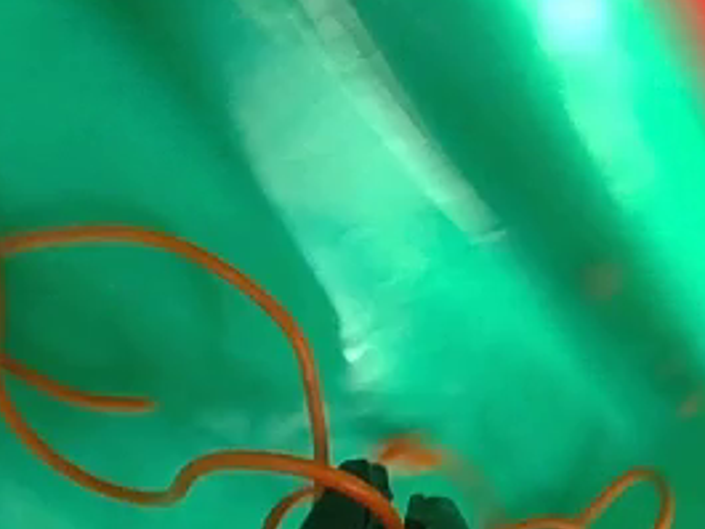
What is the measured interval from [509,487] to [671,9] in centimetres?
12.1

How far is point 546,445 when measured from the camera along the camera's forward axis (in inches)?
7.07

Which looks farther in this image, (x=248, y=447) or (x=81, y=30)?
(x=248, y=447)

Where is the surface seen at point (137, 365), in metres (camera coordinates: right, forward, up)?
(-0.029, 0.156, -0.014)

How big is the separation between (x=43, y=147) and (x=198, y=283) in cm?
2.6

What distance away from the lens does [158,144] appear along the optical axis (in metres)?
0.14

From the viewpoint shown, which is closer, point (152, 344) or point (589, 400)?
point (152, 344)

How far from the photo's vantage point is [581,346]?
6.79 inches

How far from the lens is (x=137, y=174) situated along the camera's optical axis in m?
0.14

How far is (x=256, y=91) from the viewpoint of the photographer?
0.475 ft

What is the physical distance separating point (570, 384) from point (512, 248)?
27 mm

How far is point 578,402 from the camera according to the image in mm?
178

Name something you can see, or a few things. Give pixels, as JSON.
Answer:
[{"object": "orange cable", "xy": [248, 461]}]

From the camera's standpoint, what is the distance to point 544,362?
0.570ft

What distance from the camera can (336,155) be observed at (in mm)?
152

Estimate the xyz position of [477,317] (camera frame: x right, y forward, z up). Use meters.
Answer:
(0.019, 0.168, -0.008)

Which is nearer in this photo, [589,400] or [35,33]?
[35,33]

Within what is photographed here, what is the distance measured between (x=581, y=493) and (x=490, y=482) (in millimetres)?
16
